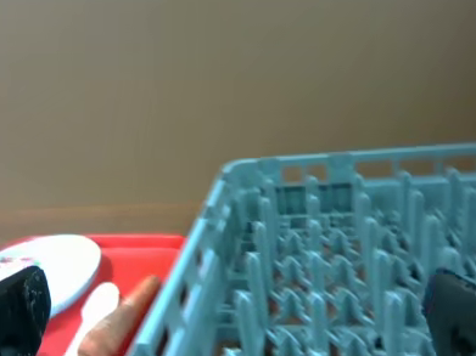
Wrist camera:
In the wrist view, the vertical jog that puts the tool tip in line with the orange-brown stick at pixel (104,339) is 9.3 inches down.
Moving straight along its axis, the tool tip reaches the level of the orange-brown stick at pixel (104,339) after 6.8 inches.
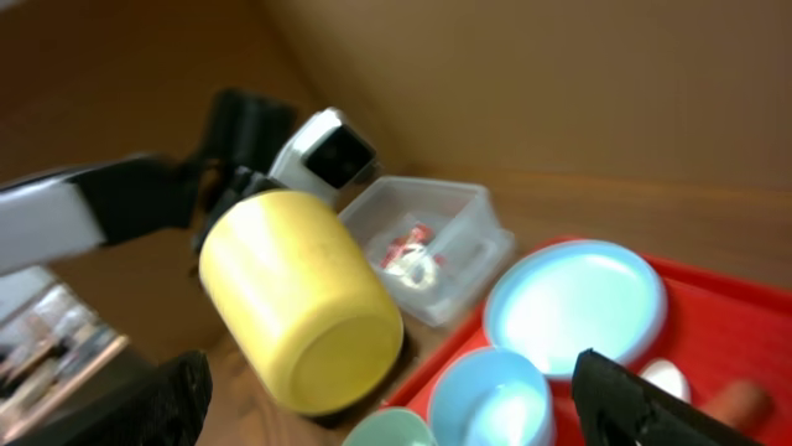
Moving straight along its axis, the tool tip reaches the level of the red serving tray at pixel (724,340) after 7.8 inches.
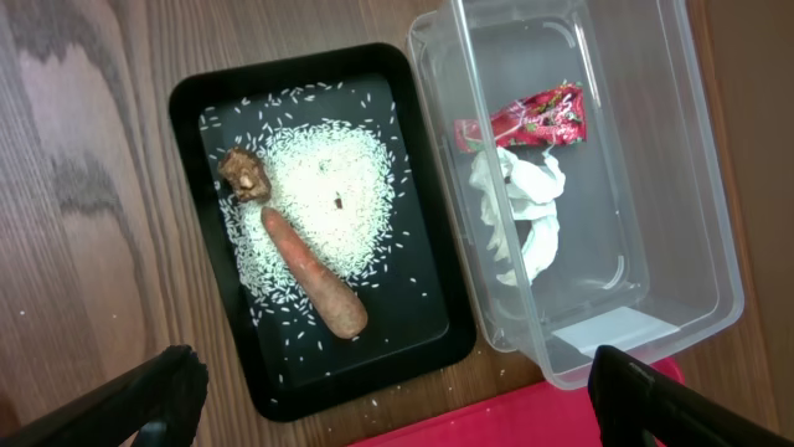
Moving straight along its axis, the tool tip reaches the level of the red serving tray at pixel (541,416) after 8.0 inches.
